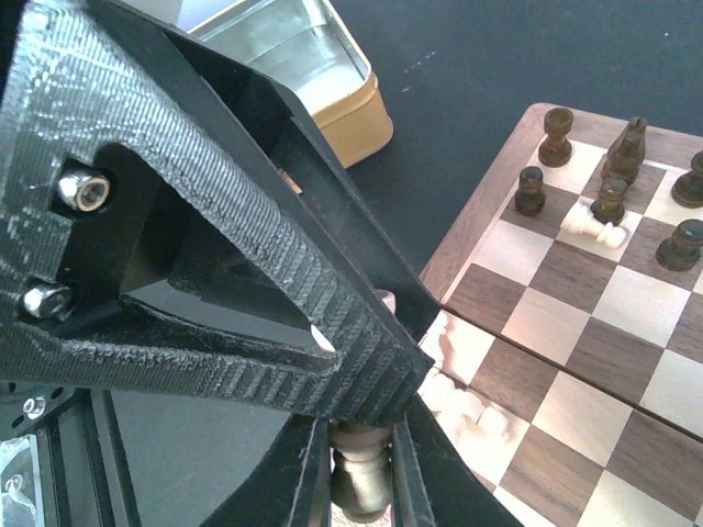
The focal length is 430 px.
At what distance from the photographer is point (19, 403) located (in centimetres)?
31.2

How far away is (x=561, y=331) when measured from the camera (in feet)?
0.652

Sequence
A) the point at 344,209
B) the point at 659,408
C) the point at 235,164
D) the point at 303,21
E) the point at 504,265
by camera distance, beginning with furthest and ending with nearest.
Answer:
the point at 303,21
the point at 504,265
the point at 659,408
the point at 344,209
the point at 235,164

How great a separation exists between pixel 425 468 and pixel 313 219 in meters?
0.041

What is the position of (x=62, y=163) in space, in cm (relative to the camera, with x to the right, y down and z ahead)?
(-4.1, -1.5, 6.2)

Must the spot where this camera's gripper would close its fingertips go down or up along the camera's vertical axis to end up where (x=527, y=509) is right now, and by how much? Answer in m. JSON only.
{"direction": "down", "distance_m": 0.067}

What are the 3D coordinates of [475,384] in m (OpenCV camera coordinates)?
(0.060, 0.056, 0.201)

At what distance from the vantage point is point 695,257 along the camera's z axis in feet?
0.616

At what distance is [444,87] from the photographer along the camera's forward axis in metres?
0.325

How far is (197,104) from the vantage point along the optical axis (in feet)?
0.210

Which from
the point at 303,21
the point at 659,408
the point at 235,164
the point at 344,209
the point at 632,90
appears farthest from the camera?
the point at 303,21

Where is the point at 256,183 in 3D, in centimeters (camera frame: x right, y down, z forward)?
(-1.3, -1.2, 6.4)

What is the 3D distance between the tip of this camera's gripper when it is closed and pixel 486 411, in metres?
0.120

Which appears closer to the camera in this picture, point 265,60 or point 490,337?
point 490,337

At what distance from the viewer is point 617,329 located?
0.627 ft

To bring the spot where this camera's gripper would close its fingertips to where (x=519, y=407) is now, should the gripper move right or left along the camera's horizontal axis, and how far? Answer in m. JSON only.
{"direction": "right", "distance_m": 0.074}

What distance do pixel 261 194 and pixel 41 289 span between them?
40 mm

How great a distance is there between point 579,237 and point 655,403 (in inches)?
3.24

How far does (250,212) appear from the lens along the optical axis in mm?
65

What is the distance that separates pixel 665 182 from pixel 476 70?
16.4 centimetres

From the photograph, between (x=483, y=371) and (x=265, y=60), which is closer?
(x=483, y=371)

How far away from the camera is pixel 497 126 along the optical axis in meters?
0.293

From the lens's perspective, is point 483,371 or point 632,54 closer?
point 483,371

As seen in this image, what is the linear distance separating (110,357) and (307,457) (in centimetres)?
3.8

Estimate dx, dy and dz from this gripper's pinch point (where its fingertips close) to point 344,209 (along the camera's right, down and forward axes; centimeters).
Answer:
(-0.3, -4.7, 1.3)

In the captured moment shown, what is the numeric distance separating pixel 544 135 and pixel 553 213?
0.054 metres

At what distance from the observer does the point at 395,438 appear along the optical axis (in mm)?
73
